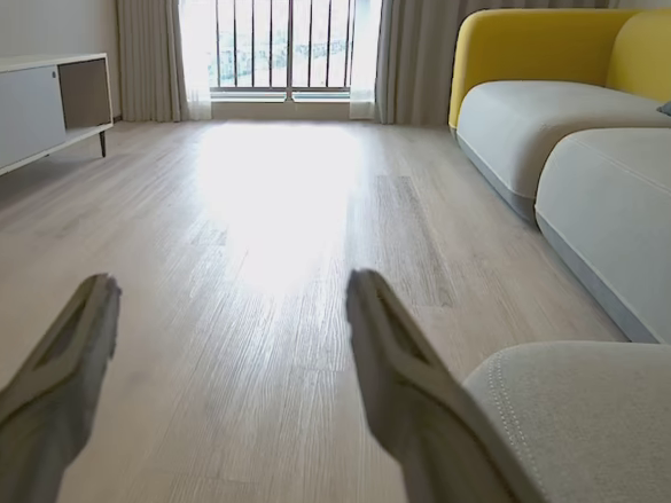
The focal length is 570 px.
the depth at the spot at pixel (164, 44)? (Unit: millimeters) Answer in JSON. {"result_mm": 3199}
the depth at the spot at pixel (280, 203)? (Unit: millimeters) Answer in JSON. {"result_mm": 1978}
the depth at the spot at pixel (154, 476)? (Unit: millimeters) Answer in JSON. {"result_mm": 811}
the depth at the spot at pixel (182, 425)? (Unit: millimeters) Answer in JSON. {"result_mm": 911}
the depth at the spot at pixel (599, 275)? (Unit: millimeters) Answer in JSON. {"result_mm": 1273}
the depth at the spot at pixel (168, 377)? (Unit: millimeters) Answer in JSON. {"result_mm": 1022}
